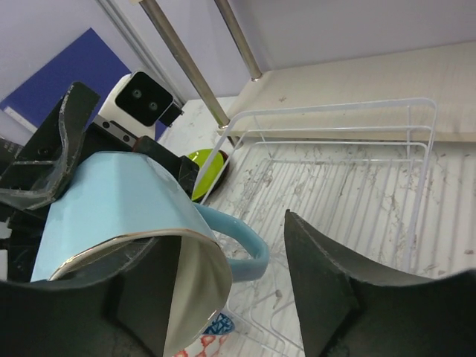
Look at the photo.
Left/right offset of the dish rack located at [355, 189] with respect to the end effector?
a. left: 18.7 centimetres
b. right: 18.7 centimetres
b. right: 18.7 centimetres

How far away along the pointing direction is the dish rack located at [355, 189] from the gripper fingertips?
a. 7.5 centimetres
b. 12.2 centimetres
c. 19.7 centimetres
c. 19.7 centimetres

